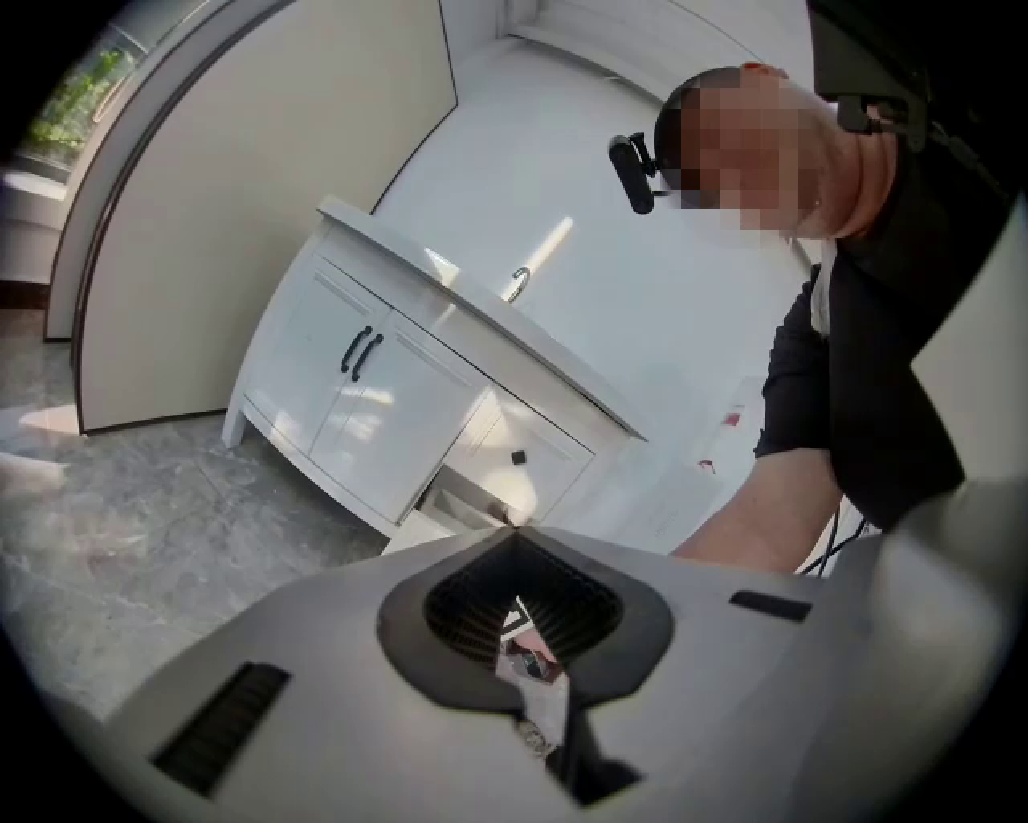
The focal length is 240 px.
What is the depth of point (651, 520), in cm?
88.9
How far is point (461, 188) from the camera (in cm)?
89.3
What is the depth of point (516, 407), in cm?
55.4
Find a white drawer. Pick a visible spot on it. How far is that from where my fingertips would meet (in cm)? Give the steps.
Where the fingertips would meet: at (530, 520), depth ≈ 11.0 cm
White drawer: at (505, 426), depth ≈ 55.9 cm
Ahead = object depth − fingertip depth = 55.9 − 11.0 = 44.9 cm
Right of the fingertips ≈ -2.7 cm
Down from the fingertips ≈ -1.1 cm
Distance = √(ahead² + right² + down²) = √(44.9² + (-2.7)² + (-1.1)²) = 45.0 cm
